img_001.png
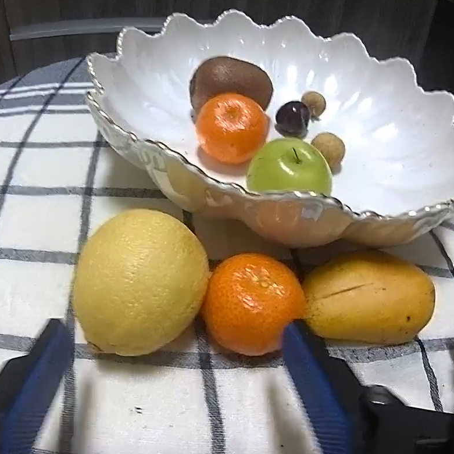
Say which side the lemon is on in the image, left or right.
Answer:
left
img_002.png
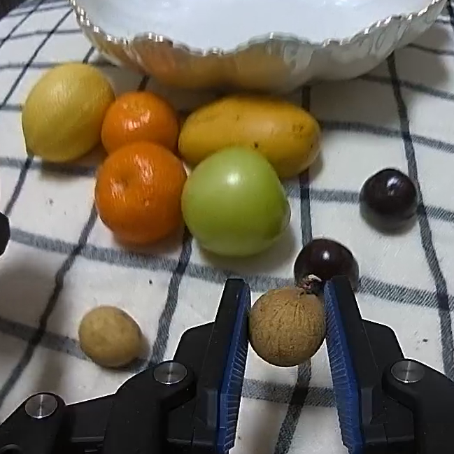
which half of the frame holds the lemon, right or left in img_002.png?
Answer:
left
